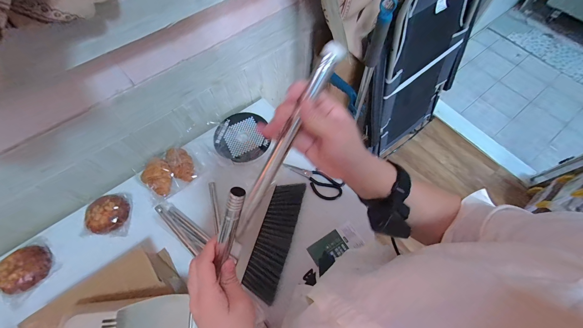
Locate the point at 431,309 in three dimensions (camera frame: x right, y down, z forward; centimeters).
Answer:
(12.1, 12.6, 21.2)

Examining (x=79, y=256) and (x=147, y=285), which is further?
(x=79, y=256)

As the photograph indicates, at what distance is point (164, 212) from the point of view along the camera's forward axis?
645mm

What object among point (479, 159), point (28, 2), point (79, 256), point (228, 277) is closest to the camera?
point (228, 277)

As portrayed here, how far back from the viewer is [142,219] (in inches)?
26.29

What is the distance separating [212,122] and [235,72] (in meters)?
0.173

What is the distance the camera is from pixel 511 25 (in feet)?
6.524

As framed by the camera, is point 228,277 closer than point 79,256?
Yes

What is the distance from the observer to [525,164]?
1460mm

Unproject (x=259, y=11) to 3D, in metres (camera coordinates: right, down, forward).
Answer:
(-0.077, -0.371, 0.596)

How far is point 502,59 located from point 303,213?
86.11 inches

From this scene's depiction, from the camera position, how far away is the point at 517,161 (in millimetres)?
1476

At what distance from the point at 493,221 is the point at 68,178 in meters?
0.858

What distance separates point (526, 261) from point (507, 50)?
2452 millimetres

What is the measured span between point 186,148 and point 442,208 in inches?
26.07

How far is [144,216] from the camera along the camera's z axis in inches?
26.45

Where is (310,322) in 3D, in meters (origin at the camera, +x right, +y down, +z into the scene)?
(0.022, 0.177, 0.274)

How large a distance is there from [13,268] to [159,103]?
1.677ft

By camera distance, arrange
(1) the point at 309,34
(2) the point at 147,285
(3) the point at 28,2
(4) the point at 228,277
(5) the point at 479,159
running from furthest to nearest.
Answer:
1. (5) the point at 479,159
2. (1) the point at 309,34
3. (2) the point at 147,285
4. (3) the point at 28,2
5. (4) the point at 228,277

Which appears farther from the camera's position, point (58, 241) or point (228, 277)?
point (58, 241)

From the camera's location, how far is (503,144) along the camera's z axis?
5.086 feet

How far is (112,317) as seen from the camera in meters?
0.419

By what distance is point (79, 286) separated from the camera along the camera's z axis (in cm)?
54.0
